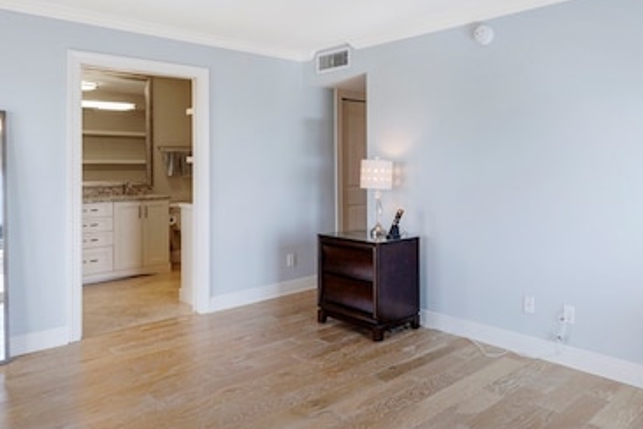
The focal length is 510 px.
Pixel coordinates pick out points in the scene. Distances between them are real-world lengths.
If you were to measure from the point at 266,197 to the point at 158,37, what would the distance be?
170 centimetres

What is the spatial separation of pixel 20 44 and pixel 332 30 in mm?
2226

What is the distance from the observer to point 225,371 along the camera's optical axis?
3.40 m

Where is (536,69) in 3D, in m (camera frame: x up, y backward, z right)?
(0.97, -3.13, 1.44)

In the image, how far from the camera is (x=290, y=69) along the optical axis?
5035 millimetres

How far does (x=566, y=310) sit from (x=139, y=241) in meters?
4.87

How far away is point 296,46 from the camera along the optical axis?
4797mm

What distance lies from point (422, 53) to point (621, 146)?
1.73 m

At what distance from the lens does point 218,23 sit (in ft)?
13.4

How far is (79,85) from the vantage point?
3989 mm

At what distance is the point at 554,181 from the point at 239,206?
9.29 feet

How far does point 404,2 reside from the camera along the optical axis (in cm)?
334

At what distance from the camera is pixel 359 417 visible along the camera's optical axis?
2.71m

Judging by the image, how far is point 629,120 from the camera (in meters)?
2.71

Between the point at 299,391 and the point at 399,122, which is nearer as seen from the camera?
the point at 299,391

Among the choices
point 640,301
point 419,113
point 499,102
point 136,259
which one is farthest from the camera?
point 136,259

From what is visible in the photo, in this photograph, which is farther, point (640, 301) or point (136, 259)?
point (136, 259)

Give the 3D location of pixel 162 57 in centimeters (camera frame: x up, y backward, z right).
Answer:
(131, -427, -128)

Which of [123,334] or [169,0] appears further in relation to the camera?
[123,334]

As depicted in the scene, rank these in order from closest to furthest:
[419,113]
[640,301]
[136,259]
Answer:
[640,301] < [419,113] < [136,259]

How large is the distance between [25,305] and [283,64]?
9.39 ft

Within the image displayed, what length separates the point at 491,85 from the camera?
341 centimetres

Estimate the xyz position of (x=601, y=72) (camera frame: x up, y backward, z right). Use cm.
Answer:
(86, -281, 171)
